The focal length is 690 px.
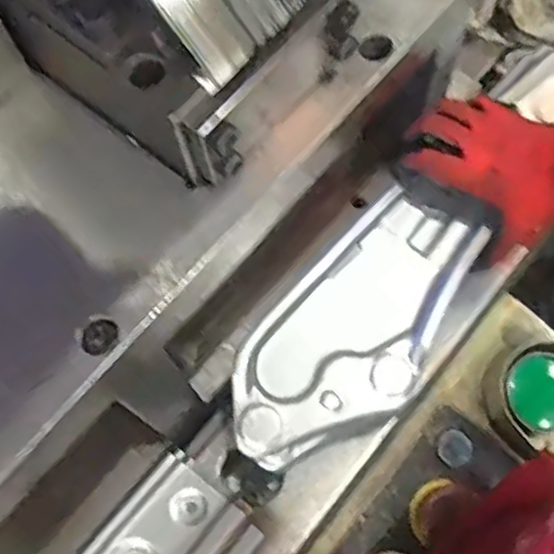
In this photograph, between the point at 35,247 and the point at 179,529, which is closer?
the point at 35,247

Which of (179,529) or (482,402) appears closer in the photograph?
(179,529)

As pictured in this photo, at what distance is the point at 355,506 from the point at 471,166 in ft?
0.96

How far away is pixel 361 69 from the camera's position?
42.8 cm

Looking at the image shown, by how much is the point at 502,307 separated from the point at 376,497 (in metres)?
0.20

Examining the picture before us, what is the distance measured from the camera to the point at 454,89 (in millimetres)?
657

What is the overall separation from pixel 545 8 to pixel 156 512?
1.914 feet

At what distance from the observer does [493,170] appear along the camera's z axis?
0.47 m

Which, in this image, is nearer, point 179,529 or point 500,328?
point 179,529

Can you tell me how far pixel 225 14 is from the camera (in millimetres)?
360

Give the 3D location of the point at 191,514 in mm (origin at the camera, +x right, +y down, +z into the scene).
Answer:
(-61, 174, 498)

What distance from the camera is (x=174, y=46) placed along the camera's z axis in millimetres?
356

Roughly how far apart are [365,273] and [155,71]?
1.018 feet

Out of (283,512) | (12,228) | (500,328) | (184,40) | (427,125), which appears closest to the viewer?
(184,40)

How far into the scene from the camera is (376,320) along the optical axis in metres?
0.62

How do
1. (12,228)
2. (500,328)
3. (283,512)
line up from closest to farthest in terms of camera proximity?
(12,228)
(283,512)
(500,328)

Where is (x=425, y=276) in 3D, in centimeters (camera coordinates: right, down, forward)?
(13.3, 0.0, 60.1)

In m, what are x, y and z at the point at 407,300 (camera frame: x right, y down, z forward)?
(0.119, 0.022, 0.610)

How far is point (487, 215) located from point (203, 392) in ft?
0.83

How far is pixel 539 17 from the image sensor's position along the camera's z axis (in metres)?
0.67

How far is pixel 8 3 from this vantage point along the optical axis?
38.1cm

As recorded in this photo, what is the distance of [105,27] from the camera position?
35.0 cm

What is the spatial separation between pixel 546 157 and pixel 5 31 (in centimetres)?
34.0
